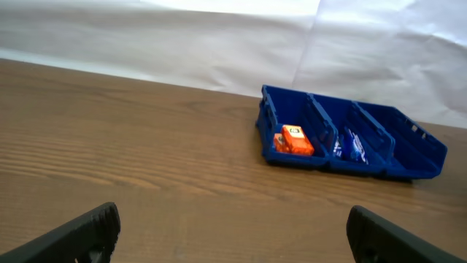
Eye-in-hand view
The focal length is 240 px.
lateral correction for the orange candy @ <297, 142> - Right.
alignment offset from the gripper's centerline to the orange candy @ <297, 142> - Right 9.4cm; down 11.2cm.
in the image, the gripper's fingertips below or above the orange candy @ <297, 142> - Below.
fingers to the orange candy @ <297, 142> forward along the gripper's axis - 27.1cm.
